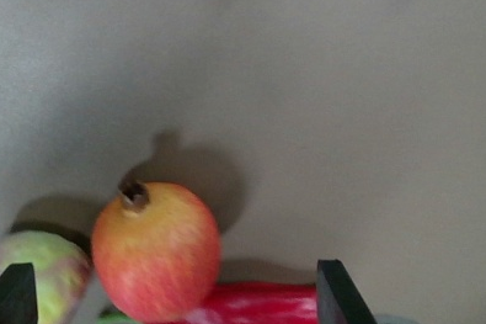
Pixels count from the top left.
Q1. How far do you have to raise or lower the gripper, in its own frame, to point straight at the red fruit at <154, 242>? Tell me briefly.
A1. It's 3.2 cm down in the gripper's frame.

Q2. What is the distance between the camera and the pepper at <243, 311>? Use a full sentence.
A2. The distance from the camera to the pepper at <243, 311> comes out to 31.0 cm.

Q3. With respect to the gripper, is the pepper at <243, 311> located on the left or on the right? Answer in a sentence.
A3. To bring the tool in line with the pepper at <243, 311>, nudge it right.

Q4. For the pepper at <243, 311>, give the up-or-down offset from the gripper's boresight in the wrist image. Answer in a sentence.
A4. Viewed through the wrist-mounted camera, the pepper at <243, 311> is displaced vertically from the gripper's boresight by 9.6 cm down.

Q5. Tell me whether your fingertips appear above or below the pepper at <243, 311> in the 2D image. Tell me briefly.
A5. The fingertips appear above the pepper at <243, 311> in the 2D image.

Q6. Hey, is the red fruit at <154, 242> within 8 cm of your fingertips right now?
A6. No

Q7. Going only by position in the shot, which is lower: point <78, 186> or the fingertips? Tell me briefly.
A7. In the shot, the fingertips appear lower than point <78, 186>.

